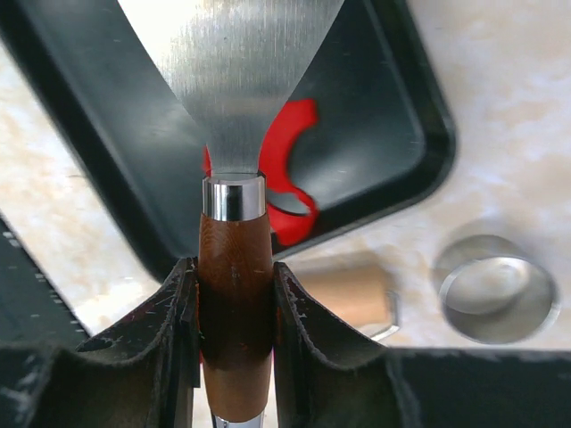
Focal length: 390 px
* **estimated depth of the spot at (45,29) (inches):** 10.4
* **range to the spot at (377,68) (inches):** 10.1
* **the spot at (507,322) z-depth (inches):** 11.5
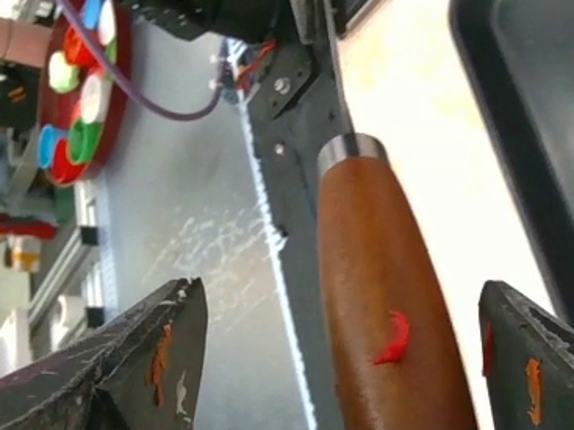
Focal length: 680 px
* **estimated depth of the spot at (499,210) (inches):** 15.0
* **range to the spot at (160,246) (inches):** 30.5
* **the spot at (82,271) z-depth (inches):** 38.5
